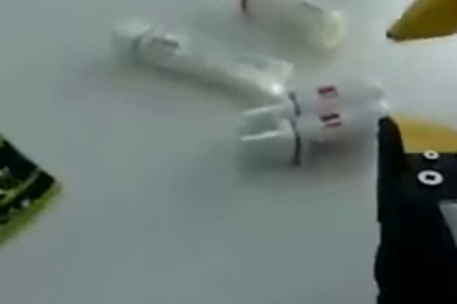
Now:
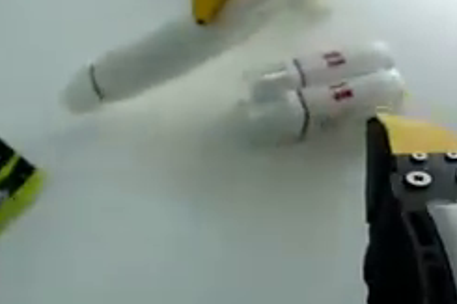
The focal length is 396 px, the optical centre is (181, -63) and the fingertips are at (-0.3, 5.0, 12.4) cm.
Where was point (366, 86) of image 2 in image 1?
[355, 116]
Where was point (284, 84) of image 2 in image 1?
[279, 114]
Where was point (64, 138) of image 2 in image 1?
[80, 159]
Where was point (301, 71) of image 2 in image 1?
[295, 103]
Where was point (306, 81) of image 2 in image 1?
[300, 111]
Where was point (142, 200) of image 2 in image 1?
[147, 212]
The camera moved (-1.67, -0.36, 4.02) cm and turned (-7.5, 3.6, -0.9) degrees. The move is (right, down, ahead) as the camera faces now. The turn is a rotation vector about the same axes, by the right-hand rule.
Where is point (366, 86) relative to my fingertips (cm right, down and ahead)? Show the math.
Same point in image 1: (355, 116)
Lens distortion: large, but it has little effect on this depth
Without the rotation = (355, 116) rotated by (7.5, -3.6, 0.9) degrees = (316, 56)
Shift in x = 316 - 366 = -50 px
Pixels from centre = 316 - 181 = 135 px
Depth = (focal length * move right - pixels from centre * move ahead) / shift = (396 * (-1.67) - 135 * 4.02) / (-50) = (-661.32 - 542.7) / (-50) = -1204.02 / (-50) = 24.1 cm
Right of the camera ~ 13.0 cm
Down from the camera ~ 10.3 cm
Offset = (right, down, depth) - fingertips = (13.0, 10.3, 24.1) - (-0.3, 5.0, 12.4) = (13.3, 5.3, 11.7) cm
Between the fingers? no
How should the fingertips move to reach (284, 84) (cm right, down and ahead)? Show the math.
Same point in image 1: (279, 114)
Lens distortion: large, but it has little effect on this depth
Without the rotation = (279, 114) rotated by (7.5, -3.6, 0.9) degrees = (247, 54)
Shift in x = 247 - 284 = -37 px
Pixels from centre = 247 - 181 = 66 px
Depth = (focal length * move right - pixels from centre * move ahead) / shift = (396 * (-1.67) - 66 * 4.02) / (-37) = (-661.32 - 265.32) / (-37) = -926.64 / (-37) = 25.0 cm
Right of the camera ~ 7.0 cm
Down from the camera ~ 10.0 cm
Offset = (right, down, depth) - fingertips = (7.0, 10.0, 25.0) - (-0.3, 5.0, 12.4) = (7.3, 5.0, 12.6) cm
Between the fingers? no
